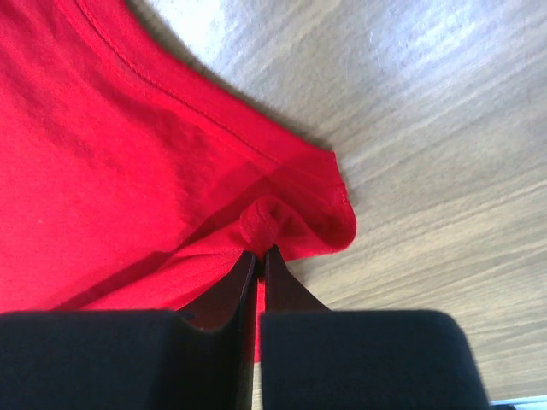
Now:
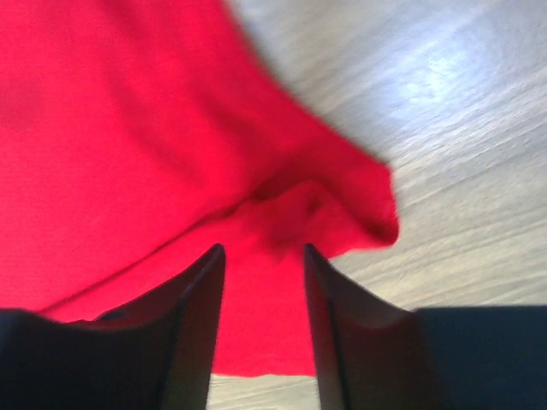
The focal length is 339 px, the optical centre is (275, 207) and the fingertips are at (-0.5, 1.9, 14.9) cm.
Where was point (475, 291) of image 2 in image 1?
[454, 269]
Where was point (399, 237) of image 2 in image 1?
[359, 218]
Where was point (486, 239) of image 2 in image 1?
[460, 213]
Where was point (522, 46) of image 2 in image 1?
out of view
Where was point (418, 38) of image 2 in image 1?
out of view
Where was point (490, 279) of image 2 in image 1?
[468, 256]
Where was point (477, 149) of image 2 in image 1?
[435, 111]
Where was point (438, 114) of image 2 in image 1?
[382, 69]
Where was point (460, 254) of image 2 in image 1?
[431, 231]
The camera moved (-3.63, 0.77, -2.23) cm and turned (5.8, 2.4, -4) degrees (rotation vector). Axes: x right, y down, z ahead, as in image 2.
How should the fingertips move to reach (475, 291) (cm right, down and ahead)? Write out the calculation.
In image 1: (454, 269)
Lens distortion: small
Corrected for the turn = (454, 269) rotated by (-5.8, -2.4, 4) degrees = (435, 316)
Disparity in x = 435 − 475 = -40 px
Pixels from centre = 435 − 275 = 160 px
Depth = (focal length × move right − pixels from centre × move ahead) ÷ disparity = (339 × (-3.63) − 160 × (-2.23)) ÷ (-40) = (-1230.57 − (-356.8)) ÷ (-40) = -873.77 ÷ (-40) = 21.8 cm
Right of the camera ≈ 13.1 cm
Down from the camera ≈ 5.5 cm
Offset = (right, down, depth) − fingertips = (13.1, 5.5, 21.8) − (-0.5, 1.9, 14.9) = (13.6, 3.6, 6.9) cm
If I closed now, would that point be between the fingertips? no
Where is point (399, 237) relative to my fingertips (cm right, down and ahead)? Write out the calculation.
In image 1: (359, 218)
Lens distortion: small
Corrected for the turn = (359, 218) rotated by (-5.8, -2.4, 4) degrees = (343, 258)
Disparity in x = 343 − 399 = -56 px
Pixels from centre = 343 − 275 = 68 px
Depth = (focal length × move right − pixels from centre × move ahead) ÷ disparity = (339 × (-3.63) − 68 × (-2.23)) ÷ (-56) = (-1230.57 − (-151.64)) ÷ (-56) = -1078.93 ÷ (-56) = 19.3 cm
Right of the camera = (x − centre x) × depth ÷ focal length = (399 − 275) × 19.3 ÷ 339 = 7.1 cm
Down from the camera = (y − centre y) × depth ÷ focal length = (237 − 207) × 19.3 ÷ 339 = 1.7 cm
Offset = (right, down, depth) − fingertips = (7.1, 1.7, 19.3) − (-0.5, 1.9, 14.9) = (7.6, -0.2, 4.4) cm
If I closed now, would that point be between the fingertips? no
